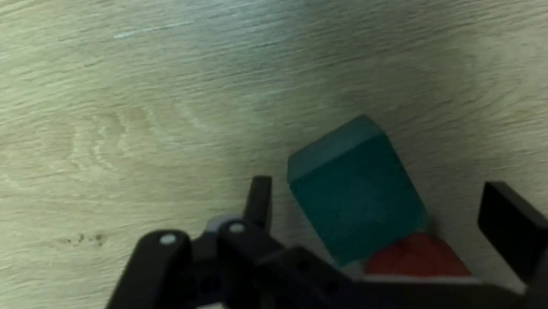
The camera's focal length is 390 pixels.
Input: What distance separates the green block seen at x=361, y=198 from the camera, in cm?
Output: 17.1
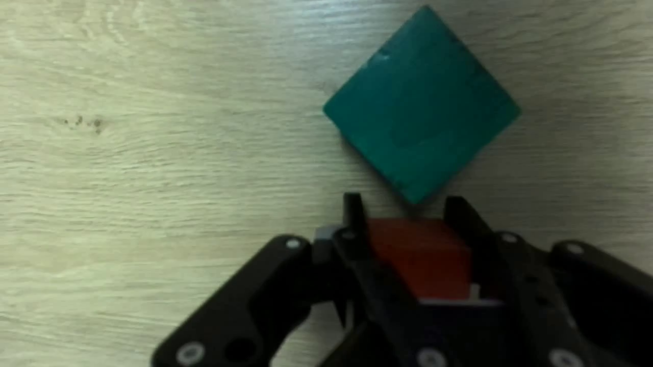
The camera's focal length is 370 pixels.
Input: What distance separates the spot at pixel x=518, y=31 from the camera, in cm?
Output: 16.7
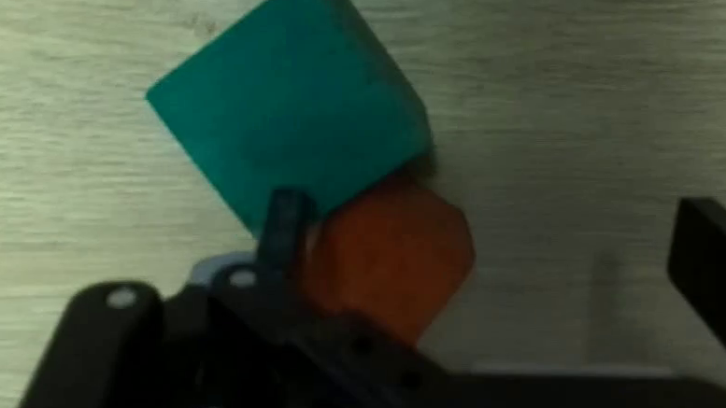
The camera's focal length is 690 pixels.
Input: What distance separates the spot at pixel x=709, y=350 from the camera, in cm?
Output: 22.9
